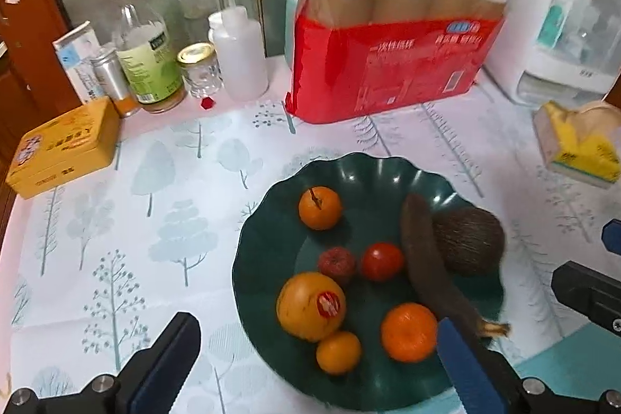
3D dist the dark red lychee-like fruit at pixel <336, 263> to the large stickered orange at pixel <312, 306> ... 5.1 centimetres.
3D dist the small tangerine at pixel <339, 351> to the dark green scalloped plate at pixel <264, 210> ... 14.3 centimetres.
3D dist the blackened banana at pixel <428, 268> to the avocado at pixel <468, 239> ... 4.1 centimetres.
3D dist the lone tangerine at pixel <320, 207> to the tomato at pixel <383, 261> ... 7.2 centimetres.
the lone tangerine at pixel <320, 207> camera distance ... 28.4 centimetres.
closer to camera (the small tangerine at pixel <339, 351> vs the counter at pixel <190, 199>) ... The small tangerine.
